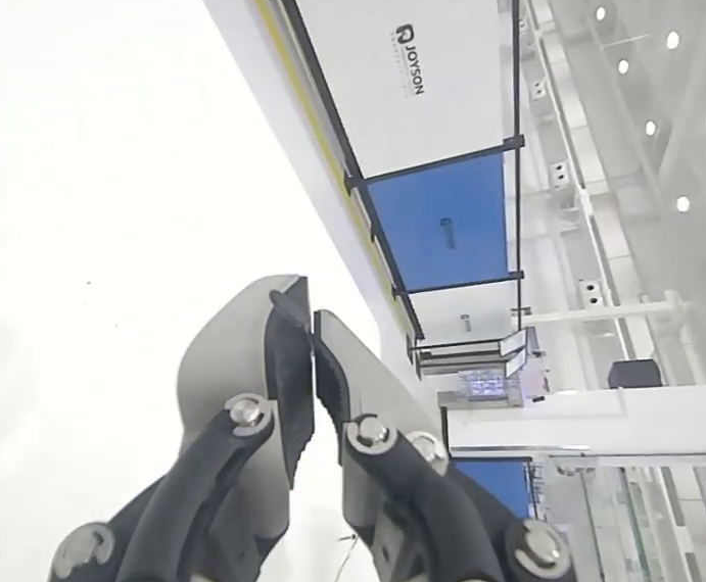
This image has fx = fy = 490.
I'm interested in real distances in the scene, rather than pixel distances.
Q: How far does the spot at column 597, row 144 sit from the spot at column 448, row 360?
A: 4.31 meters
Q: Need to know the nearer one: the spot at column 597, row 144 or the spot at column 80, row 44.
A: the spot at column 80, row 44
Q: distance from camera to the spot at column 646, row 319?
A: 5.84 meters
Q: camera distance: the spot at column 342, row 126 less than the spot at column 385, row 271? Yes or no?
A: yes
Q: The spot at column 448, row 360 and the spot at column 328, row 187: which of them is farther from the lens?
A: the spot at column 448, row 360
Q: Quick check: how far is the spot at column 385, row 271 from the spot at column 342, row 126?
A: 1.36 meters
